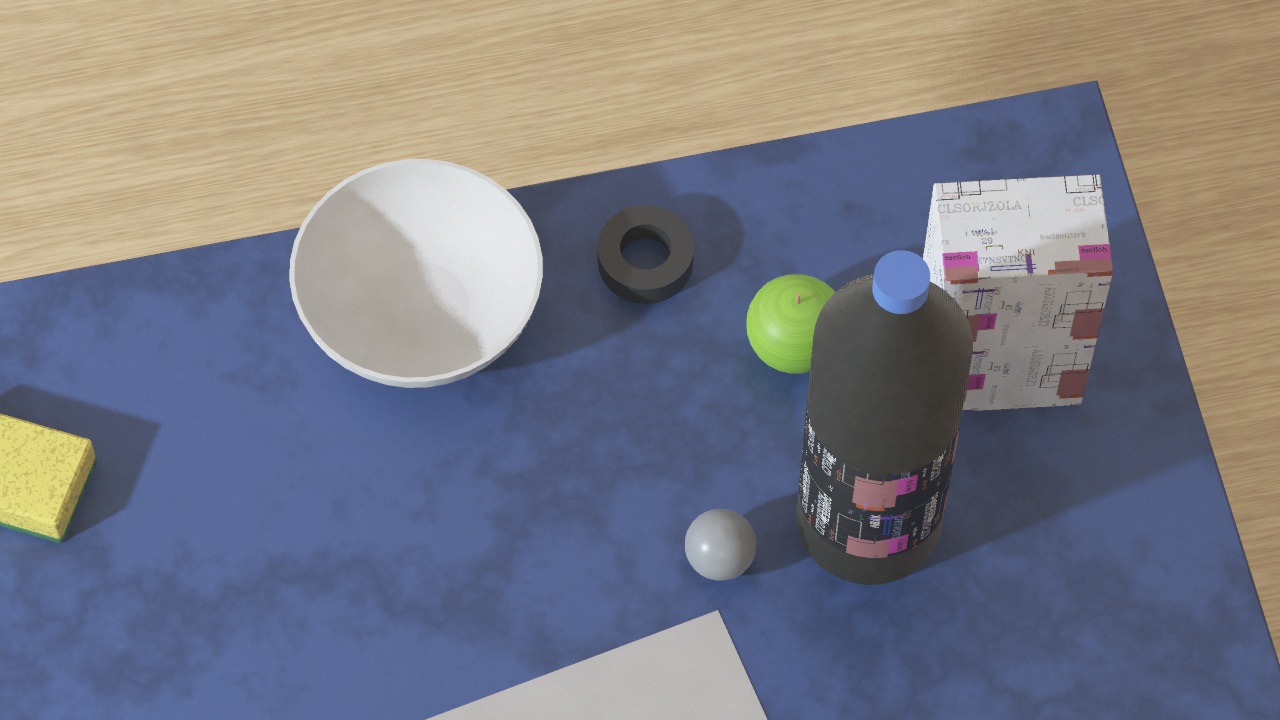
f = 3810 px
checking depth order, the bottle at (882, 422) or point (289, 218) nearer the camera?
The bottle at (882, 422)
Depth to the ball at (720, 544), please.
2.25m
point (883, 546) further than 1.2m from cam
(Y/N)
Y
Checking: how far is the bowl at (416, 272) from my camera right now?
2.38m
Distance of point (443, 307) from the lens?
2.36m
Looking at this photo, what's the depth of point (936, 543)?
2.29m
Could you estimate how far point (364, 208) is from the camera?
2.37m
Judge whether point (34, 442) lies more than 1.5m away from the camera. (Y/N)
Y
